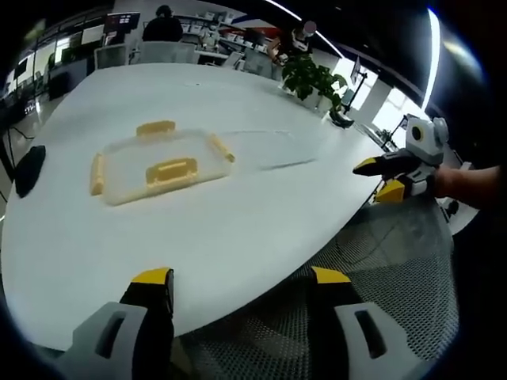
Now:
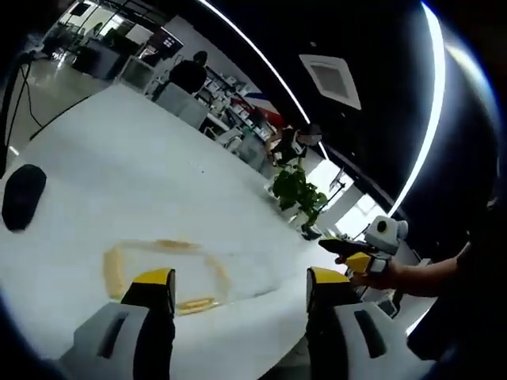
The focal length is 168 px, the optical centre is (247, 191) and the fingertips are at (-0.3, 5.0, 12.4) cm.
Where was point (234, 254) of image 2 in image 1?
[241, 132]
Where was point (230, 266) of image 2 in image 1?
[235, 142]
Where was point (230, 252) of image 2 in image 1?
[236, 130]
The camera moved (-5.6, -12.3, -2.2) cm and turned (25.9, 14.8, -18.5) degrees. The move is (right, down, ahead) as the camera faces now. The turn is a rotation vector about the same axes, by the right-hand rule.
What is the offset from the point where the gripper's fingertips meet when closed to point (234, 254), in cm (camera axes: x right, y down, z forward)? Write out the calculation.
In image 1: (241, 132)
Lens distortion: too large to triangulate
Depth ≈ 36.5 cm
Right of the camera ≈ -2.8 cm
Down from the camera ≈ 14.4 cm
From the fingertips = (right, down, depth) - fingertips = (-2.8, 14.4, 36.5) - (-0.3, 5.0, 12.4) = (-2.5, 9.4, 24.1) cm
Between the fingers? no
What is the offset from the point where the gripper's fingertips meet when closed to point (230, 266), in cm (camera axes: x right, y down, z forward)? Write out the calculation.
In image 1: (235, 142)
Lens distortion: too large to triangulate
Depth ≈ 32.0 cm
Right of the camera ≈ -3.5 cm
Down from the camera ≈ 15.3 cm
From the fingertips = (right, down, depth) - fingertips = (-3.5, 15.3, 32.0) - (-0.3, 5.0, 12.4) = (-3.2, 10.3, 19.6) cm
Between the fingers? no
